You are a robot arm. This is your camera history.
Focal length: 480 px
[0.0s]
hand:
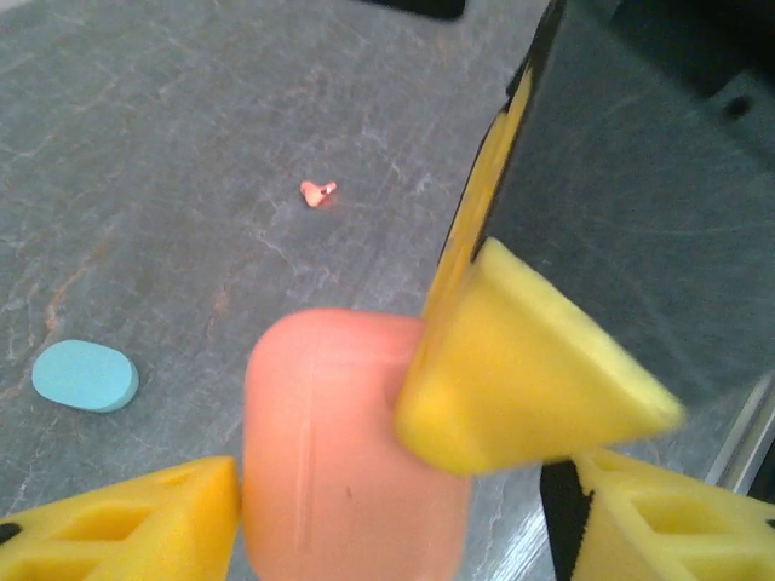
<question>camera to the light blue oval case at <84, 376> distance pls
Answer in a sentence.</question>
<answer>The camera is separated from the light blue oval case at <84, 376> by 299 mm.</answer>
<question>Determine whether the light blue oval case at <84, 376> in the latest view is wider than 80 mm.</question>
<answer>no</answer>
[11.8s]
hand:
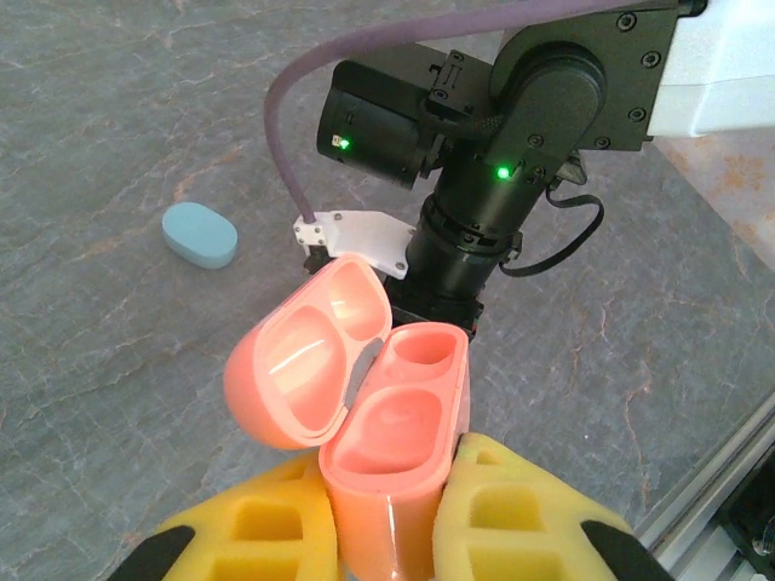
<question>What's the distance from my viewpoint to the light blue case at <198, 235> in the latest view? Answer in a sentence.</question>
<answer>The depth at the light blue case at <198, 235> in the latest view is 366 mm.</answer>
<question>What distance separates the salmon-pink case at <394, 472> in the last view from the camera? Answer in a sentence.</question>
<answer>The distance from the camera to the salmon-pink case at <394, 472> in the last view comes out to 73 mm.</answer>
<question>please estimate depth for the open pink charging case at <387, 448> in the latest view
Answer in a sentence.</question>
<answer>From the lens, the open pink charging case at <387, 448> in the latest view is about 78 mm away.</answer>
